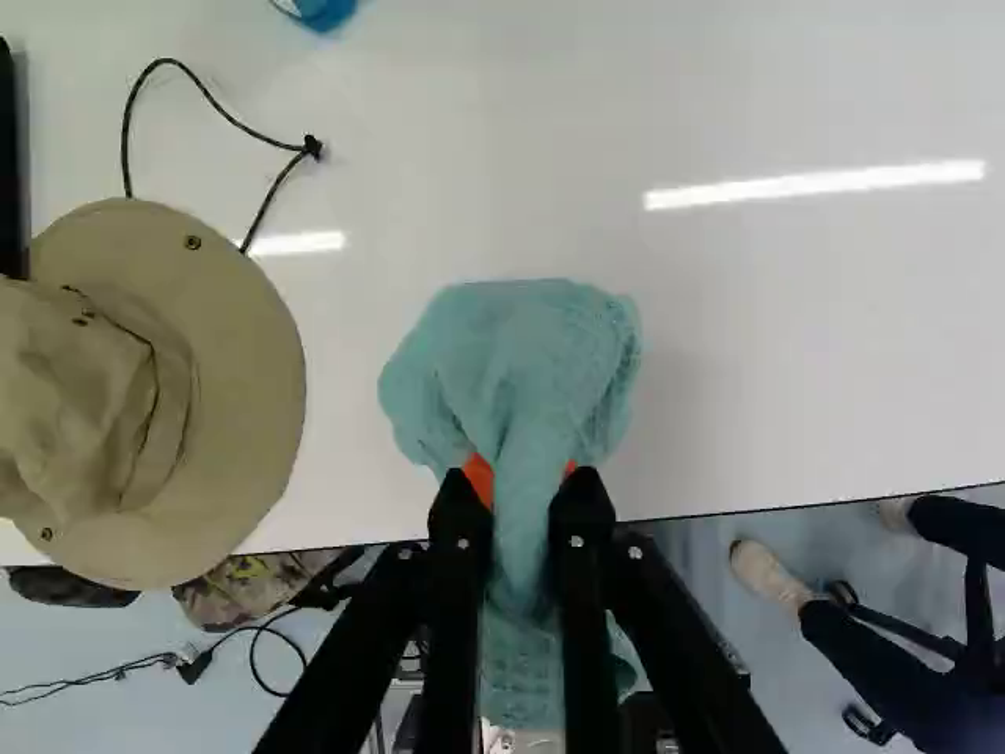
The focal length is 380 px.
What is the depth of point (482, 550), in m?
0.11
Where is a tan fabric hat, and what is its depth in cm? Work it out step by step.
Pixel: (237, 362)
Edges: (153, 203), (153, 588)
Size in the image = 588 - 203 = 385 px
Physical size ≈ 31.5 cm
Distance from the camera = focal length × physical size / size in the image = 380 × 31.5 / 385 = 31.1 cm
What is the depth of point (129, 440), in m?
0.26
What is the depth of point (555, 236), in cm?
29.2
